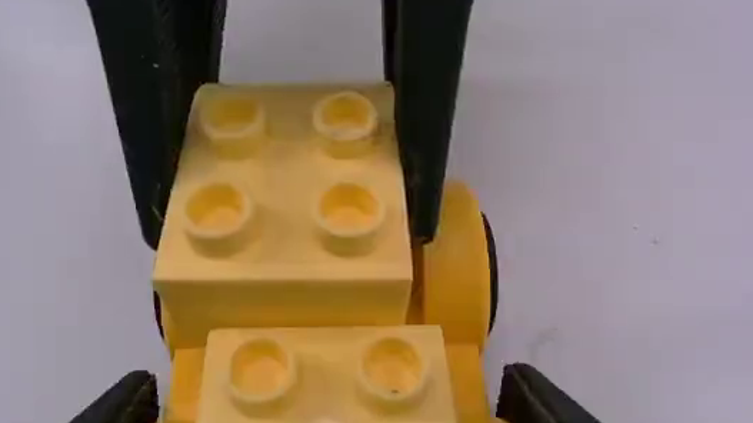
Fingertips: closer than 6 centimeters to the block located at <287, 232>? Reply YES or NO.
YES
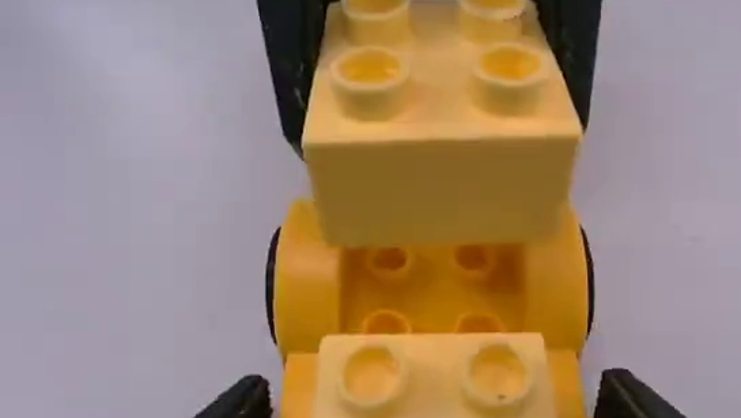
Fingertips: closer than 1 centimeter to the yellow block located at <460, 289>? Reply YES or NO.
NO
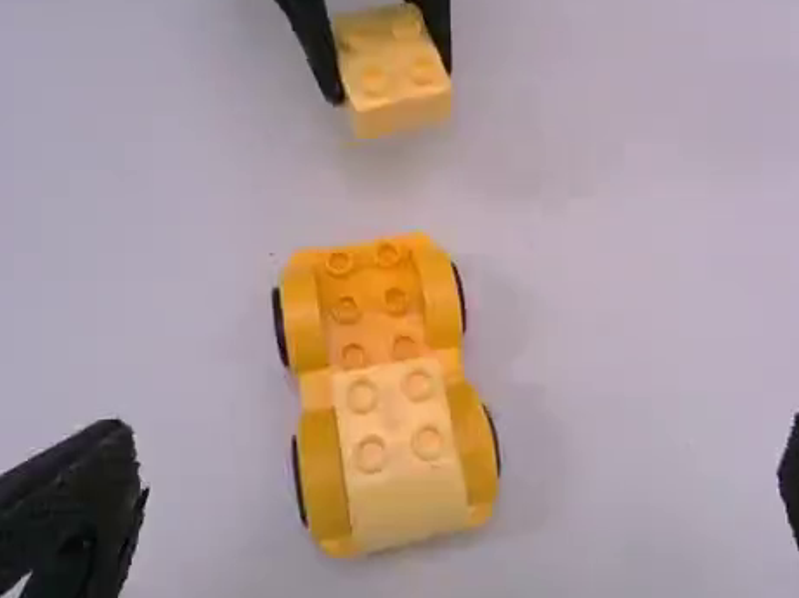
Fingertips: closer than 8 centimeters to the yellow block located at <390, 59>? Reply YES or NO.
NO
